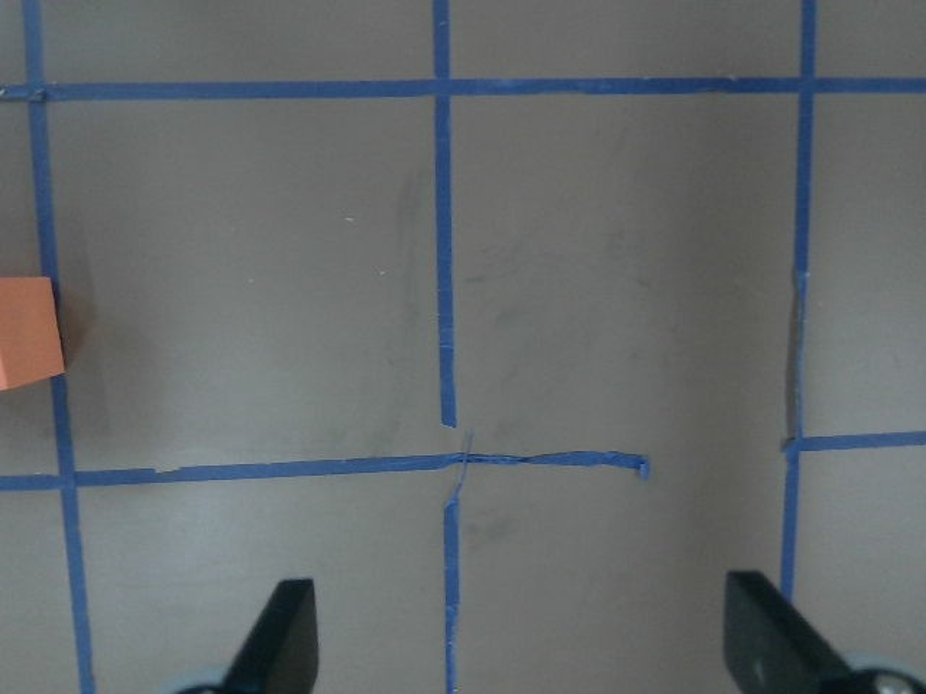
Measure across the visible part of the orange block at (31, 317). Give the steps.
True size ≈ 6.1 cm
Edge pixels: (31, 278), (31, 382)
Apparent size = 382 − 278 = 104 px
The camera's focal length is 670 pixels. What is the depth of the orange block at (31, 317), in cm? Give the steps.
Depth = focal length × true size / apparent size = 670 × 6.1 / 104 = 39.3 cm
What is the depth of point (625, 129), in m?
0.42
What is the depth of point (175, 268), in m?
0.41
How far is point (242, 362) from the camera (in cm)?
42.5
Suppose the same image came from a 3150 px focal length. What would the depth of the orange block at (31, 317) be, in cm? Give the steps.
Depth = focal length × true size / apparent size = 3150 × 6.1 / 104 = 184.8 cm
